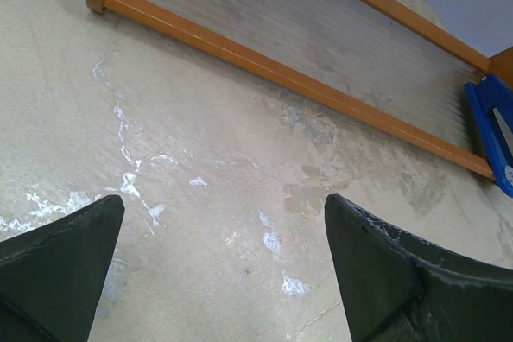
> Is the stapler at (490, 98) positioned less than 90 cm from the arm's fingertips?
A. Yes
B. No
A. Yes
